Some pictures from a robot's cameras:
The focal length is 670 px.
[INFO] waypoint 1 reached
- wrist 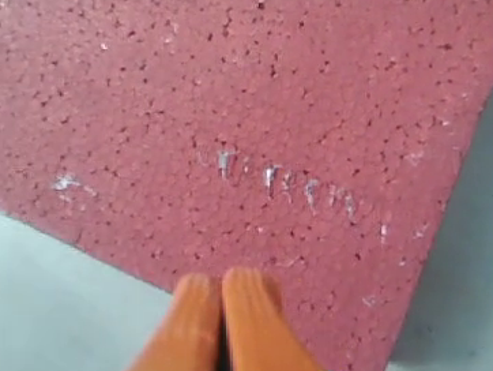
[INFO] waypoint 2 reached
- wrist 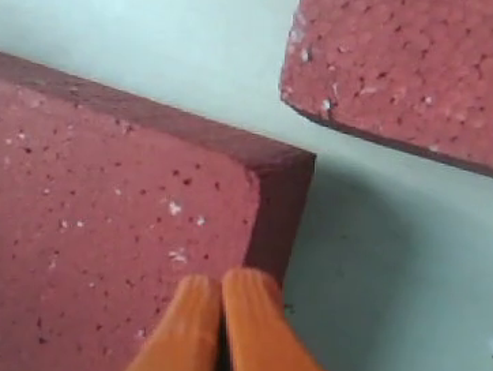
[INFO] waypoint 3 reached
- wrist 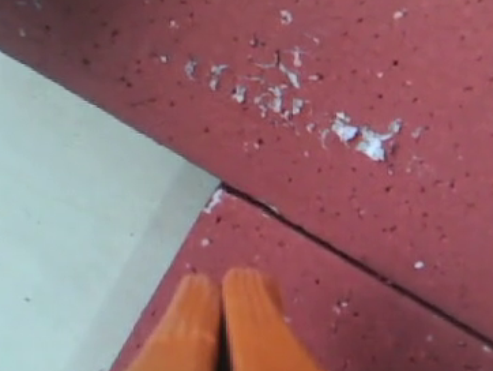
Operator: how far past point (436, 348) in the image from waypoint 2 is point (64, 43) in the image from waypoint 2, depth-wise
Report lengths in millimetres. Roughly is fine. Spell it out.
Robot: thirty-eight millimetres
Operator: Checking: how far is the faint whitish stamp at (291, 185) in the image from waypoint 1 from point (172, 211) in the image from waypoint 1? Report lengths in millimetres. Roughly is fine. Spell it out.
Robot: thirty-seven millimetres
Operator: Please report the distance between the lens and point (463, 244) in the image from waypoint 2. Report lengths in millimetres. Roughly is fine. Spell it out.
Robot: two hundred four millimetres
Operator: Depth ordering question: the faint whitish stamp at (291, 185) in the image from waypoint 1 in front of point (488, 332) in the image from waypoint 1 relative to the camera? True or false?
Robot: true
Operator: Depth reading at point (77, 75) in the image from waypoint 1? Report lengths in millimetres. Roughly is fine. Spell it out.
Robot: two hundred nine millimetres
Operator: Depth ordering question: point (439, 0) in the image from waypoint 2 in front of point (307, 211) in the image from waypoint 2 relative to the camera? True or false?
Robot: true
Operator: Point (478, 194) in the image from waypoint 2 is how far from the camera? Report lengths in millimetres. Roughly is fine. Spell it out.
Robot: two hundred three millimetres
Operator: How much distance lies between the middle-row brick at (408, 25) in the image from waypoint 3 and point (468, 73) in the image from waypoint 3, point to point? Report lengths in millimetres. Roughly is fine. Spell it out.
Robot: nineteen millimetres
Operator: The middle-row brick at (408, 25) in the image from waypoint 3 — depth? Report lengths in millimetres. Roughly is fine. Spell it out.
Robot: one hundred sixty-two millimetres
